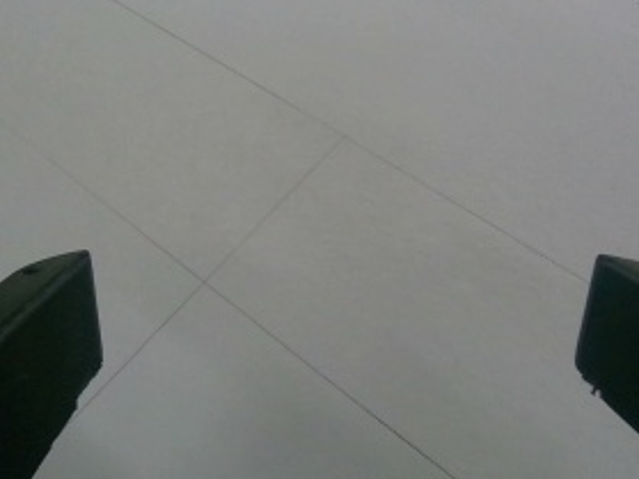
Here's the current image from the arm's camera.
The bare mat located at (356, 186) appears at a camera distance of 22.0 cm.
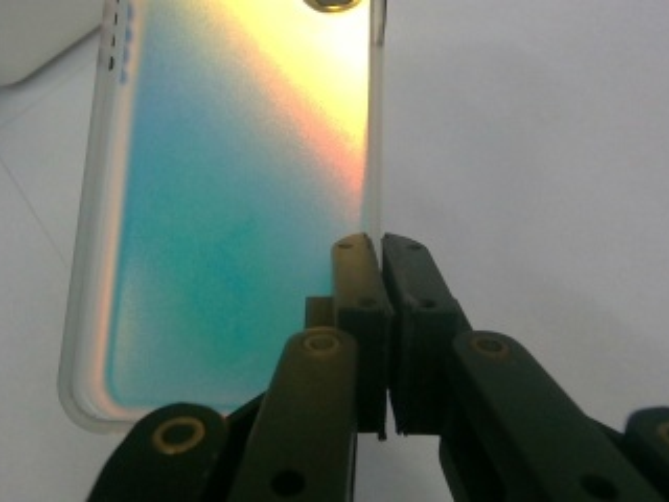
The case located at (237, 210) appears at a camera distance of 11.8 cm.
